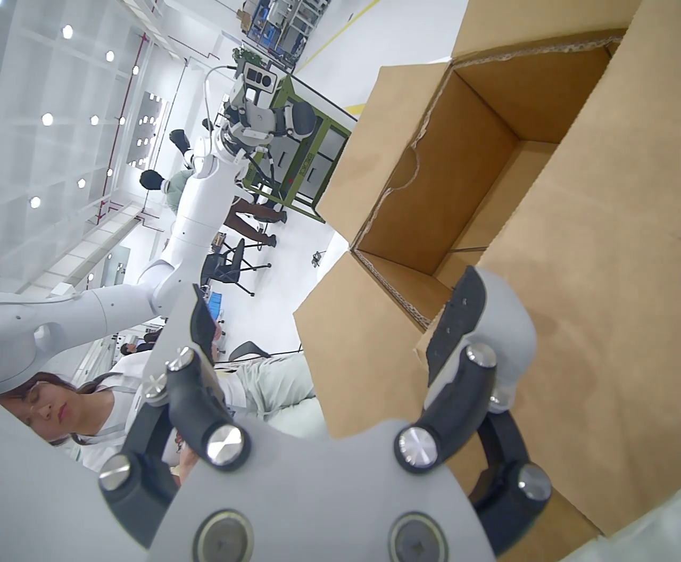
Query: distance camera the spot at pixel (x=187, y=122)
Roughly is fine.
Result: ~214 inches
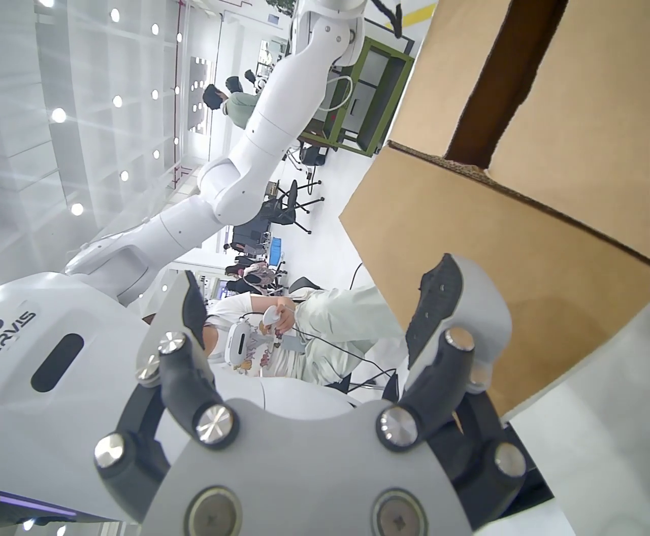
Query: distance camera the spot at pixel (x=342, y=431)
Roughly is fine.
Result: ~2 inches
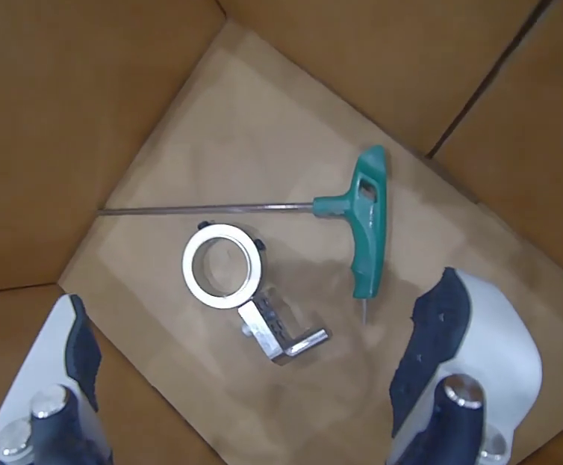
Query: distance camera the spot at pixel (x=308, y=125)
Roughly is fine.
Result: ~8 inches
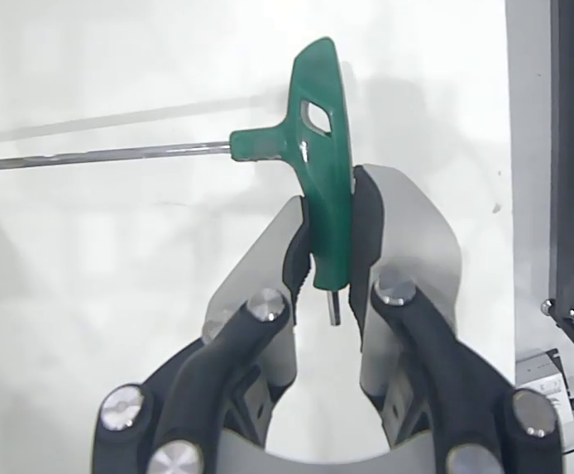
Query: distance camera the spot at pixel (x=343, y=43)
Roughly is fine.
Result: ~6 inches
